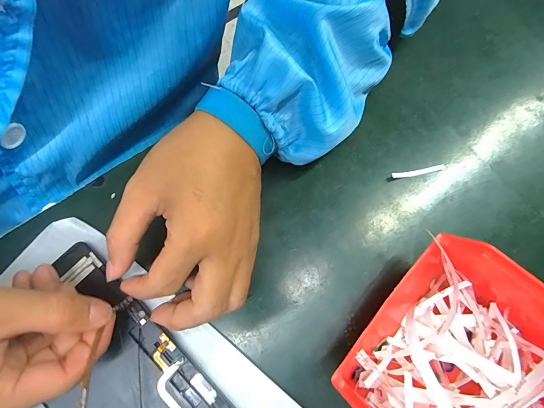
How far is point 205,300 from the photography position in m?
0.187

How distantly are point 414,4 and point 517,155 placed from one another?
0.152m

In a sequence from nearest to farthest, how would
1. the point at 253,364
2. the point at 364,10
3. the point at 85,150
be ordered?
the point at 364,10 < the point at 253,364 < the point at 85,150

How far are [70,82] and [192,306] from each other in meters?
0.183

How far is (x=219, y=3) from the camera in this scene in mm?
212

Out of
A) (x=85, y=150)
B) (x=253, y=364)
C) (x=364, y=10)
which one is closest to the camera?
(x=364, y=10)

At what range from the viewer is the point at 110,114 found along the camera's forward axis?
247 mm

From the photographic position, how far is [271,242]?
0.806 feet

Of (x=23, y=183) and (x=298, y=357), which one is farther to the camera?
(x=23, y=183)

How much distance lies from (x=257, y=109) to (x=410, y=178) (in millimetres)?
143

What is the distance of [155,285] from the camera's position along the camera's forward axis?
0.183 meters

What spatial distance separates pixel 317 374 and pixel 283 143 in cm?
16.8

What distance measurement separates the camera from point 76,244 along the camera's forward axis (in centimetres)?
24.1

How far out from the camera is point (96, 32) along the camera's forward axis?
206mm

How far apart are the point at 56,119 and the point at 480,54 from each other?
38.1cm

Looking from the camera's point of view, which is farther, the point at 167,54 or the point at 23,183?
the point at 23,183

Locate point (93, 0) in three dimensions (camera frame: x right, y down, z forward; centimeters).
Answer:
(-10.6, -12.0, 18.6)

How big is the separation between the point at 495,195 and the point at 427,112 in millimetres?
90

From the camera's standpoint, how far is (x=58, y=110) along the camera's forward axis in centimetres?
23.6

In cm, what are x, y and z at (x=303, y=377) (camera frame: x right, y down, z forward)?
(2.2, 12.3, 22.3)

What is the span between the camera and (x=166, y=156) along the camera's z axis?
0.617 ft

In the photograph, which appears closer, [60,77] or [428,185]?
[60,77]

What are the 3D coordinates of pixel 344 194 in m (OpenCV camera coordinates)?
(0.059, -0.007, 0.257)
